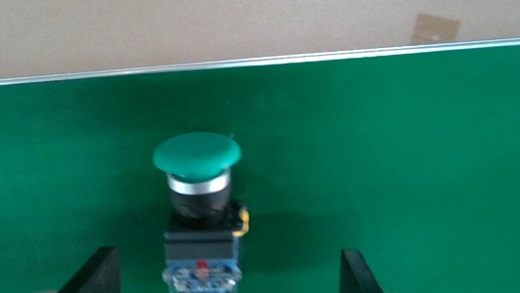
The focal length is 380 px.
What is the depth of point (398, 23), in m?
0.242
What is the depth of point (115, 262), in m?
0.147
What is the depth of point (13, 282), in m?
0.206
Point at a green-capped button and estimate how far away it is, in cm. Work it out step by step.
Location: (193, 156)
Edges: (153, 160), (240, 154)
Size in pixels = sqrt((240 - 153)**2 + (160 - 154)**2) = 87 px
True size ~ 4.1 cm
Depth = focal length * true size / size in pixels = 380 * 4.1 / 87 = 17.9 cm
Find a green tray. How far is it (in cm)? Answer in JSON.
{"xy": [423, 159], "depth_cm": 19.1}
